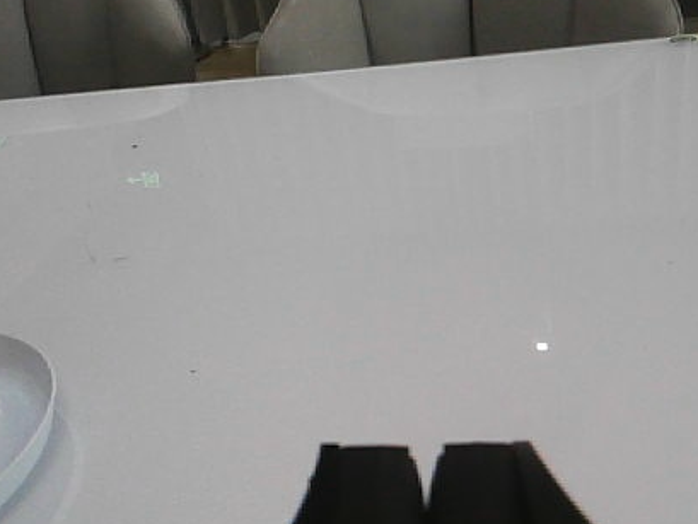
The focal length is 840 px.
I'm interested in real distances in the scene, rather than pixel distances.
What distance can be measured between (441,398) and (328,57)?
0.68 meters

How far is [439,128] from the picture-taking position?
71.0 centimetres

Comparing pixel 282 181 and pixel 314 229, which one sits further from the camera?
pixel 282 181

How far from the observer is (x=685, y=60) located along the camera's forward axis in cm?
78.0

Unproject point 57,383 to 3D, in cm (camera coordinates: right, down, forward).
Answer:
(-15.3, 6.4, 45.7)

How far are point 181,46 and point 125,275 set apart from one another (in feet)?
2.04

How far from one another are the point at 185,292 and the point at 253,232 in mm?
80

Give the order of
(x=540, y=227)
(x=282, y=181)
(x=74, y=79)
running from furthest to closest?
1. (x=74, y=79)
2. (x=282, y=181)
3. (x=540, y=227)

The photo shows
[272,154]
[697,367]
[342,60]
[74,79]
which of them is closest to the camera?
[697,367]

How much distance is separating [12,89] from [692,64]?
36.12 inches

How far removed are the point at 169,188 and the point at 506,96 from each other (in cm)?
31.0

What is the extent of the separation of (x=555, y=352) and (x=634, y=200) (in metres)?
0.18

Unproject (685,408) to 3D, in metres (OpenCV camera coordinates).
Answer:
(0.149, 0.065, 0.364)

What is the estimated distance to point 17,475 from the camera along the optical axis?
37.6cm

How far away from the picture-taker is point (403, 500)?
0.10 m

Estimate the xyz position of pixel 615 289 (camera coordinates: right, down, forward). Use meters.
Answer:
(0.147, 0.015, 0.456)

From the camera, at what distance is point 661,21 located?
35.15 inches

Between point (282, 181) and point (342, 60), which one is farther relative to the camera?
point (342, 60)

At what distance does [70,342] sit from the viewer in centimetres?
49.2

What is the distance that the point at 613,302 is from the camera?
444 mm

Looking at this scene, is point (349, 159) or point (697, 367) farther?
point (349, 159)

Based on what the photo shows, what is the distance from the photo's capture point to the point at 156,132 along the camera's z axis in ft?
2.62

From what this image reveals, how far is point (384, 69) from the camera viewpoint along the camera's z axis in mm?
883
